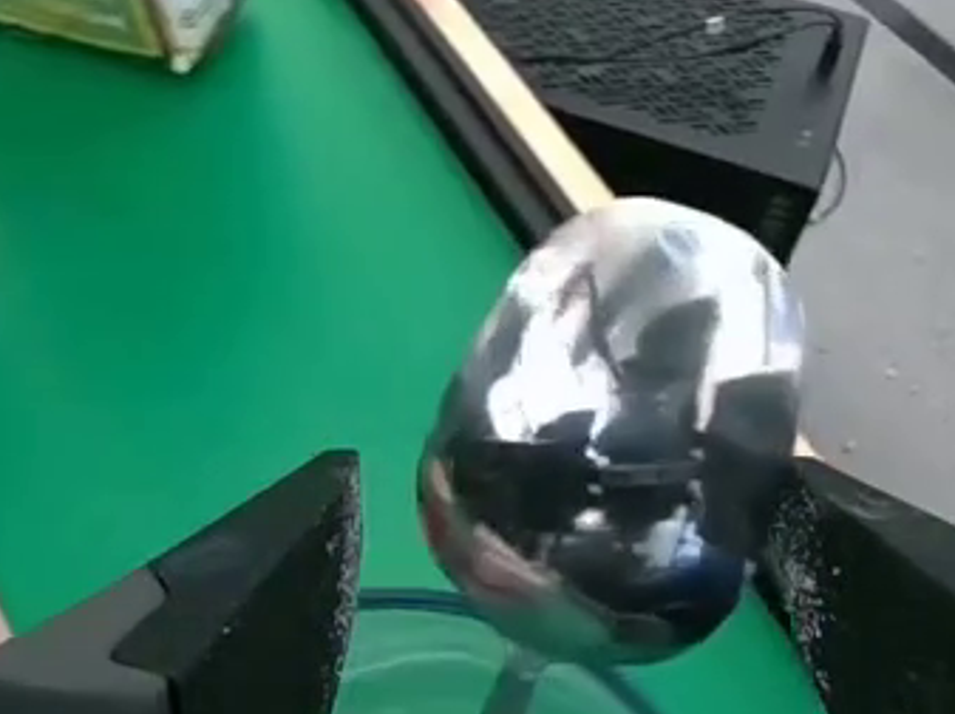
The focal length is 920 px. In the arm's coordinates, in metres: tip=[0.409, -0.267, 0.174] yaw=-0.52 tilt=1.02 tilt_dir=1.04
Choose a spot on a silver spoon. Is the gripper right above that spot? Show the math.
Silver spoon: pixel (622, 434)
Spot straight below the gripper: (575, 492)
Gap right in the image ≈ 0.004 m
Gap up in the image ≈ 0.000 m
Image right, in the arm's axes = (cos(yaw), sin(yaw)) = (cos(-0.52), sin(-0.52)) = (0.868, -0.497)
Image up, in the arm's axes = (-sin(yaw), cos(yaw)) = (0.497, 0.868)
Move = gap right × image right + gap up × image up = 0.004 × (0.868, -0.497) + 0.000 × (0.497, 0.868) = (0.003, -0.002) m
Target = tip + move = (0.409, -0.267) + (0.003, -0.002) = (0.412, -0.269) m
Length of the move = √(0.003² + (-0.002)²) = 0.004 m
Lined up (within 0.02 m)? 0.004 < 0.02, so yes
